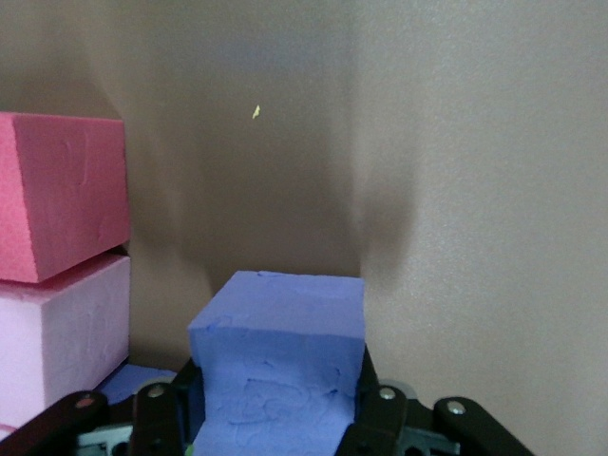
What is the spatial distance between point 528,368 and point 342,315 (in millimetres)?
114

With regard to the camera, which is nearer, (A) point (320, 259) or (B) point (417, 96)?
(B) point (417, 96)

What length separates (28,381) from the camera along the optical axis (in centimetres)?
14.5

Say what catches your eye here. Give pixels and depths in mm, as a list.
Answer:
- purple cube [276,367]: 123 mm

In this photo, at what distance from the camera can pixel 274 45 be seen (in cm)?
15.7

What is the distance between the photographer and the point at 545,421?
186mm

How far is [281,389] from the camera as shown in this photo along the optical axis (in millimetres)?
125

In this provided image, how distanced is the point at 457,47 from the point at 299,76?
0.215 ft

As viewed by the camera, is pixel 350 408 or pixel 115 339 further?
pixel 115 339

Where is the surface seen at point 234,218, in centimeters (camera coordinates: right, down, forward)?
(-3.5, -0.7, 17.9)

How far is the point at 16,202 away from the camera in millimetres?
125

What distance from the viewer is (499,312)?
17.5 cm

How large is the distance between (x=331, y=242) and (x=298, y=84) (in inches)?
2.87

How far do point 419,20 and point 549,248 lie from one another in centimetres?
11.4

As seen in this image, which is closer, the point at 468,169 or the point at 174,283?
the point at 468,169

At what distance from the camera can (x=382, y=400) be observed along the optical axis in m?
0.11

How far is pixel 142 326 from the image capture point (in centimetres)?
20.1

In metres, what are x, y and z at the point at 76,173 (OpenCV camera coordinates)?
(-0.093, -0.024, 0.147)
